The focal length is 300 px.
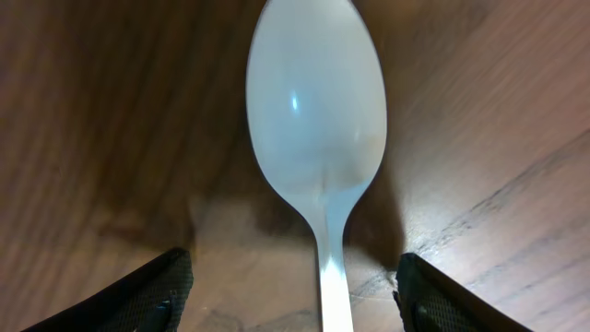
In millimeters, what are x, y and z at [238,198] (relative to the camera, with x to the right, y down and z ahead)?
(-17, 10, 92)

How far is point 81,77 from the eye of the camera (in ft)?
0.268

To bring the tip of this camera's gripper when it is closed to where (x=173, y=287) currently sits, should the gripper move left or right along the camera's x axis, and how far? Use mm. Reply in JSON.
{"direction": "left", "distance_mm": 36}

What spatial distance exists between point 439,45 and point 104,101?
3.60 inches

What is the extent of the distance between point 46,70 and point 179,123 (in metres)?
0.038

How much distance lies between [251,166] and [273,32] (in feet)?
0.121

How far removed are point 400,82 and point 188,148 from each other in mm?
62

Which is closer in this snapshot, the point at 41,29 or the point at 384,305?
the point at 41,29

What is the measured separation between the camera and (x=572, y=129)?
8.1 centimetres

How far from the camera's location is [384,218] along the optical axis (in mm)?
92

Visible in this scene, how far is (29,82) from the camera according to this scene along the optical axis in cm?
8.3

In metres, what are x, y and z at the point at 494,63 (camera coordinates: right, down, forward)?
(0.052, -0.026, 0.076)

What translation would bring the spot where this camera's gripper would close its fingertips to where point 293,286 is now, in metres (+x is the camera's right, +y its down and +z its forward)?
(0.001, 0.007, 0.008)

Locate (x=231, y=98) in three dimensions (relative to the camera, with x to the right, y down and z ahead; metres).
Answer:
(-0.017, -0.018, 0.082)

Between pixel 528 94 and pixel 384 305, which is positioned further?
pixel 384 305

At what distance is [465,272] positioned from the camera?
9.8cm

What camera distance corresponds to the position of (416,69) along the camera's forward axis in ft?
0.254

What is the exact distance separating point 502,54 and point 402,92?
26mm

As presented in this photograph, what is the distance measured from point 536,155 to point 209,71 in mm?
94

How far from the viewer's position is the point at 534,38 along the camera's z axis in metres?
0.074

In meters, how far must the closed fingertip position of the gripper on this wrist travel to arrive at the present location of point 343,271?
0.018

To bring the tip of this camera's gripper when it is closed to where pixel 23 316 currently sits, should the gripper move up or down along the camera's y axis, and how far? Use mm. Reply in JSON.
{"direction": "down", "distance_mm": 23}

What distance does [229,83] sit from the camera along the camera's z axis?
0.081m

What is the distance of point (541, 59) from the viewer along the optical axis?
75mm

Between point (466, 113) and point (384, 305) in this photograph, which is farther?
point (384, 305)
